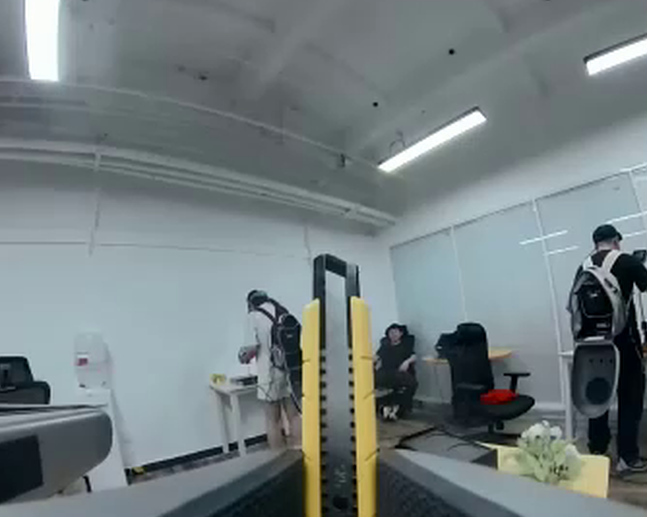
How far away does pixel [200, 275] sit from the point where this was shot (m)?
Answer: 2.84 m
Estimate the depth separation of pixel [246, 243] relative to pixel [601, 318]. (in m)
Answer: 1.97 m
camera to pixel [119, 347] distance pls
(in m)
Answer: 2.20 m
